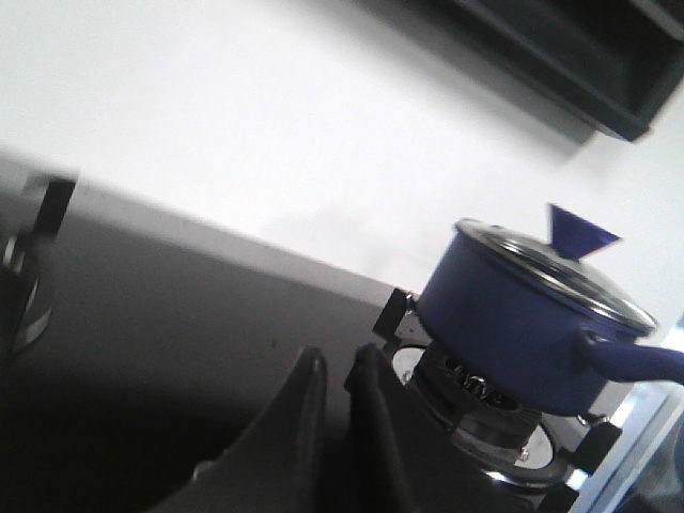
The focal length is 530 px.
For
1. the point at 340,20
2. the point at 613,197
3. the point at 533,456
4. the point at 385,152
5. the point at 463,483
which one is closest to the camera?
the point at 463,483

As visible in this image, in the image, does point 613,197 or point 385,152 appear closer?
point 385,152

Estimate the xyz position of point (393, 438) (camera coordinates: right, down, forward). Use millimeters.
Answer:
(7, 28, 72)

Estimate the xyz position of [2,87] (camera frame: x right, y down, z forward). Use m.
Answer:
(-0.319, -0.139, 0.499)

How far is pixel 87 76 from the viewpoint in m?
0.515

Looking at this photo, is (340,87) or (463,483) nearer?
(463,483)

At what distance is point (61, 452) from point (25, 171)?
347 millimetres

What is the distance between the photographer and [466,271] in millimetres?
398

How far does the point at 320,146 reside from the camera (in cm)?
61.6

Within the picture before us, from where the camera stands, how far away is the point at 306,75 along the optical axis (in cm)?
57.8

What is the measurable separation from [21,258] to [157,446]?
17.8cm

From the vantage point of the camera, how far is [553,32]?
60.1 cm

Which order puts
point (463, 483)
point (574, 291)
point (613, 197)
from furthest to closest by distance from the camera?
point (613, 197) > point (574, 291) > point (463, 483)

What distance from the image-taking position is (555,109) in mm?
688

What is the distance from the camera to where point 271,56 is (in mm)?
559

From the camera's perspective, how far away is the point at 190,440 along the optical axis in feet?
0.974

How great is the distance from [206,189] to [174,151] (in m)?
0.055

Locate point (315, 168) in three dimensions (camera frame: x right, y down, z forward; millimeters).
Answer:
(-32, -79, 625)

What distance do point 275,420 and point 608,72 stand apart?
0.695 m

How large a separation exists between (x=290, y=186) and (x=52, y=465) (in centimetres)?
41.9

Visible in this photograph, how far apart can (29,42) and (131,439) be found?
39.6 cm

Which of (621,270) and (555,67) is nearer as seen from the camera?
(555,67)

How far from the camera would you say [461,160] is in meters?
0.677
